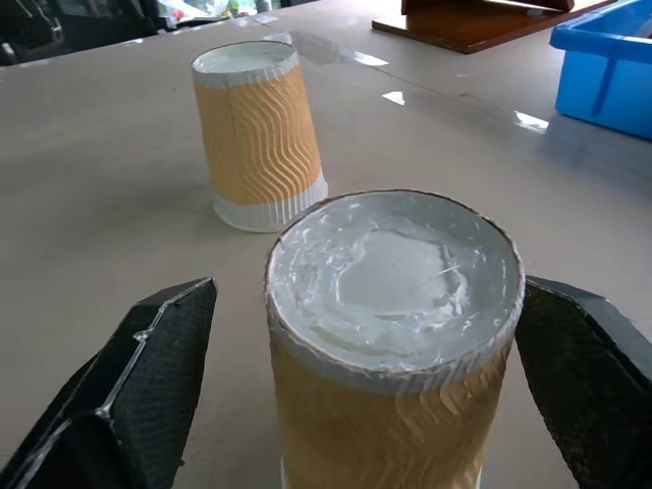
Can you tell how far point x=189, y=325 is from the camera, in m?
~0.083m
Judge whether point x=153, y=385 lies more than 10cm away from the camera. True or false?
false
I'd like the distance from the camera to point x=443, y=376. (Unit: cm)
~6.5cm
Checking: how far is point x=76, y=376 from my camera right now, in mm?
~61mm
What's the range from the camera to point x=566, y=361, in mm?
~74mm
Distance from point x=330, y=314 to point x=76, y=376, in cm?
~4.3cm
